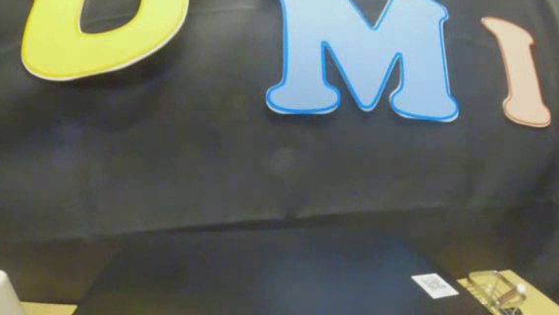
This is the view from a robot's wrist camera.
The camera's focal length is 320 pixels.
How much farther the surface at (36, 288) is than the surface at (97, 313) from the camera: 23.8 centimetres.
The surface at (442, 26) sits 49.6 centimetres from the camera.
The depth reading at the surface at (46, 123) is 39.6 centimetres.
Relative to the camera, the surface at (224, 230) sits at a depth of 46.2 centimetres.
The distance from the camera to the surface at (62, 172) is 40.9 centimetres.
